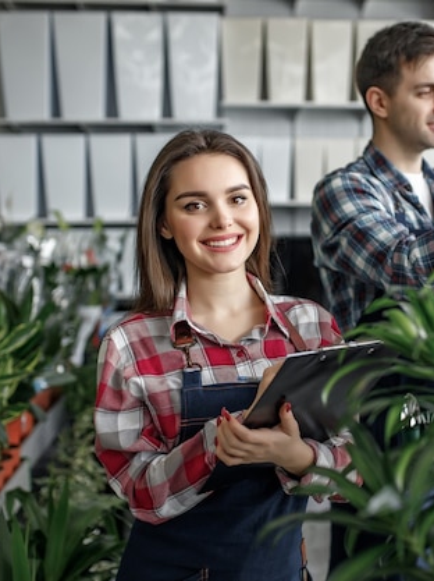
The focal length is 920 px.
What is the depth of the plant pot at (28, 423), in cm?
264.8
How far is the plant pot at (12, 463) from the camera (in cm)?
235.7
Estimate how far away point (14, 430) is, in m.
2.44
